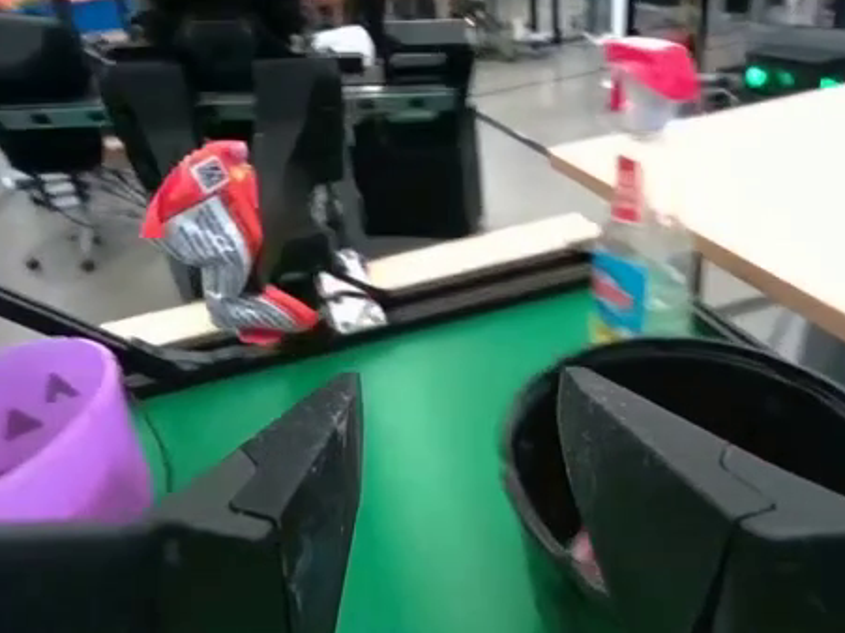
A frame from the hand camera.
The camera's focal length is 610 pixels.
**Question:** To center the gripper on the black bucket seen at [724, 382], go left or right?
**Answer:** right

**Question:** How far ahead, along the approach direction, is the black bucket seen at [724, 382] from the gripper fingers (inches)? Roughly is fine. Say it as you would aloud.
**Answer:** eight inches

